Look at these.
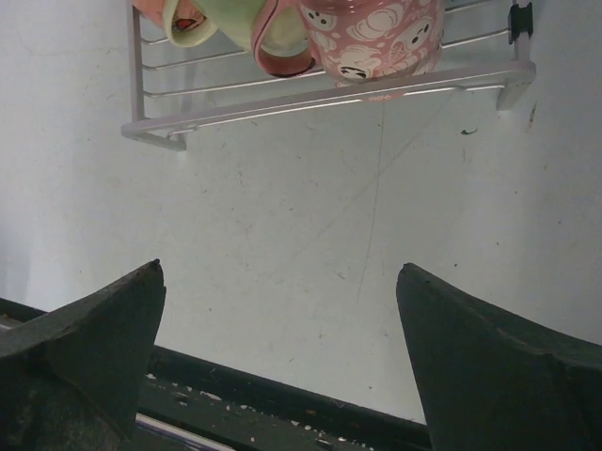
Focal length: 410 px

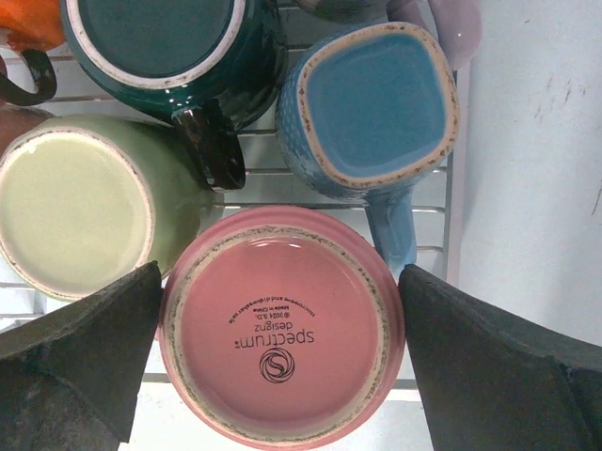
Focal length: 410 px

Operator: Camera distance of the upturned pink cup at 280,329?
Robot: roughly 130 millimetres
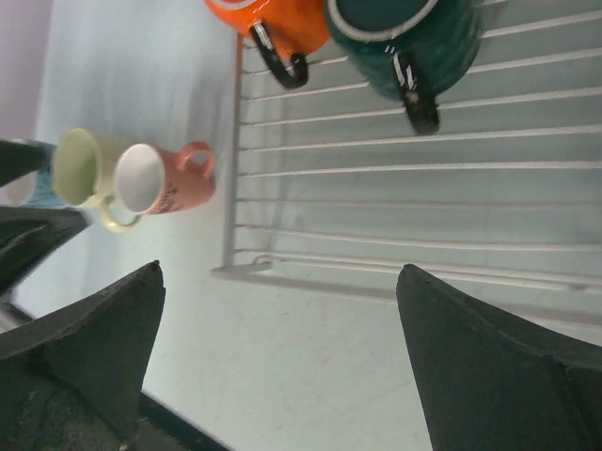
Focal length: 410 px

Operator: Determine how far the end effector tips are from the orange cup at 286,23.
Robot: roughly 219 millimetres
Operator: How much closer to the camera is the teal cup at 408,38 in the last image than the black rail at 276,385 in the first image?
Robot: 176 millimetres
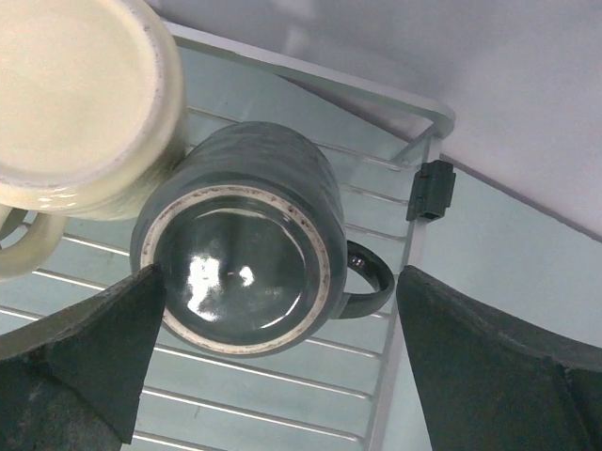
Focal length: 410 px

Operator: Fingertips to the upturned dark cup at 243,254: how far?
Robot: roughly 17 millimetres
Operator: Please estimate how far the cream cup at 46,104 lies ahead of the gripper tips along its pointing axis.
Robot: roughly 55 millimetres
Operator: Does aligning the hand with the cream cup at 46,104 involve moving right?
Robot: nope
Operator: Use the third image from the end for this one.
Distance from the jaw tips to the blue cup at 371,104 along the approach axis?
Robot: roughly 36 millimetres
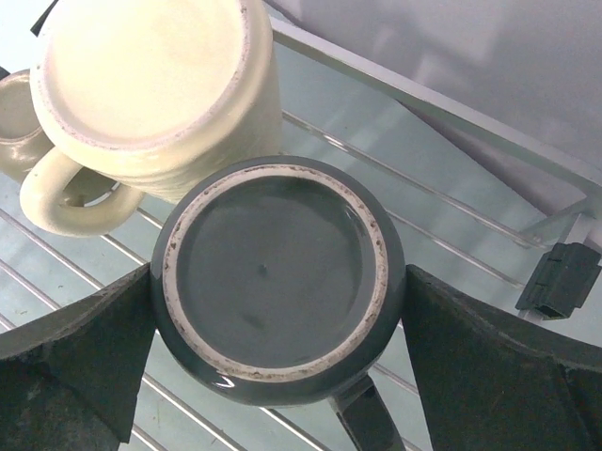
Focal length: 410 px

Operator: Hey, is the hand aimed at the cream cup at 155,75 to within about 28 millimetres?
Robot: nope
